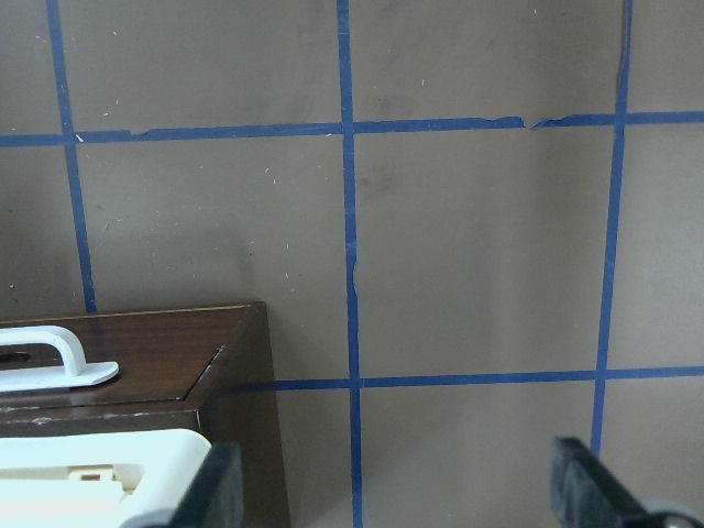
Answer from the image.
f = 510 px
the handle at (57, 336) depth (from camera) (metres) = 0.340
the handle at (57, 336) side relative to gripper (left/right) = left
